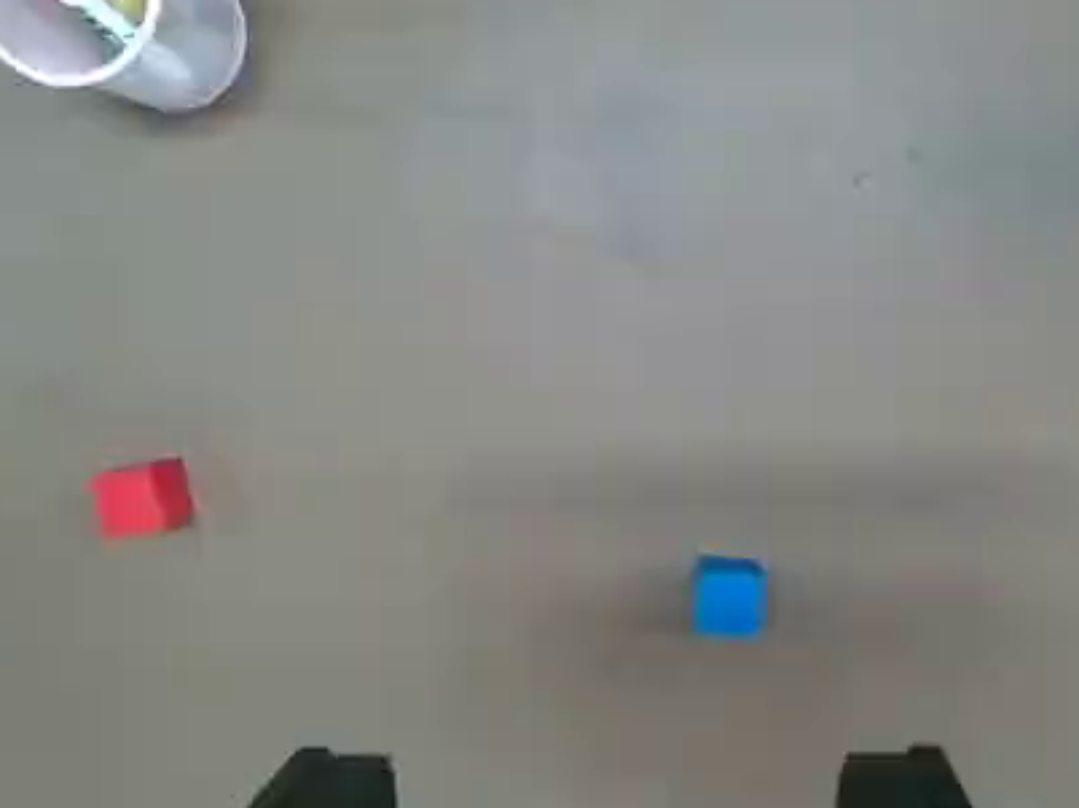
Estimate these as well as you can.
The range from the camera to the red block located at (140, 495) is 56.0 cm.
Measured across, the blue block located at (728, 599) comes to 4.2 cm.
From the red block located at (140, 495) to the blue block located at (728, 599) it is 32.4 cm.
